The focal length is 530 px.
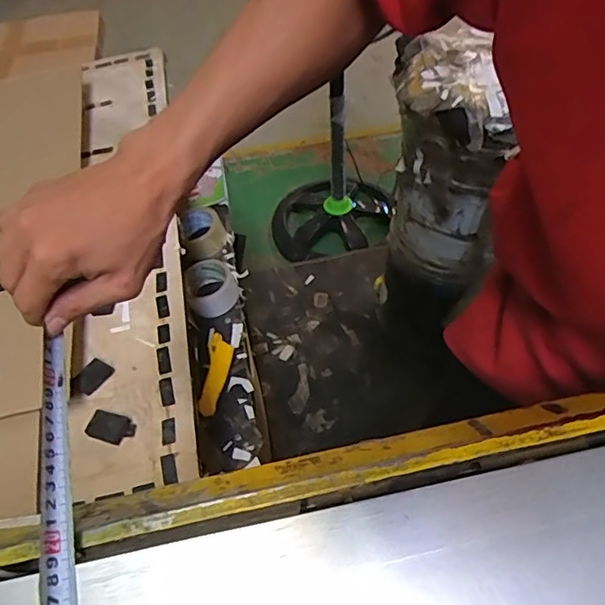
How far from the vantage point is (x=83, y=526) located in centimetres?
32.8

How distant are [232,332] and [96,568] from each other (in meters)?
0.658

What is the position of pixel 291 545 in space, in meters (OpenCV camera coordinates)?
(-0.006, 0.137, 0.301)

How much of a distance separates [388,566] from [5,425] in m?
0.509

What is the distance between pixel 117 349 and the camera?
710 mm

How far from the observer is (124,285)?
1.131 feet

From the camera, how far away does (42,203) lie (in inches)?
12.82

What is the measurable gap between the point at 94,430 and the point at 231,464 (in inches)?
9.24

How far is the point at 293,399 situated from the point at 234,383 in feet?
1.883

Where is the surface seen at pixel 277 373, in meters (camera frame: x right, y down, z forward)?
(-0.069, 0.200, 1.491)

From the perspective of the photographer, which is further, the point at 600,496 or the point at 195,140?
the point at 195,140

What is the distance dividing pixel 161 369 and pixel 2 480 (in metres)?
0.213

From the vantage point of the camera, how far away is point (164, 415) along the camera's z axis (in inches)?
25.57

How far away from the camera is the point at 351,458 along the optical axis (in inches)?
13.66

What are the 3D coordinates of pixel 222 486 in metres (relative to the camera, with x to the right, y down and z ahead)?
(-0.051, 0.118, 0.341)

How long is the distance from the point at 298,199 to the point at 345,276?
1.714 ft

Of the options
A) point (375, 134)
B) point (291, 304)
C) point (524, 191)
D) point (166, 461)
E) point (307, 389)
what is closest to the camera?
point (524, 191)

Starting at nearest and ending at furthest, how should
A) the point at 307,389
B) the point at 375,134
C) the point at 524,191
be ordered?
the point at 524,191 < the point at 307,389 < the point at 375,134

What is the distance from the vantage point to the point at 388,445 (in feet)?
1.172

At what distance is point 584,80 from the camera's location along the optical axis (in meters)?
0.225

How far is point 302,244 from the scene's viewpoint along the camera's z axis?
198.9cm

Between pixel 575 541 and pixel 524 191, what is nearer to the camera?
pixel 575 541

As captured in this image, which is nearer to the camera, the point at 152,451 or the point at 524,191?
the point at 524,191
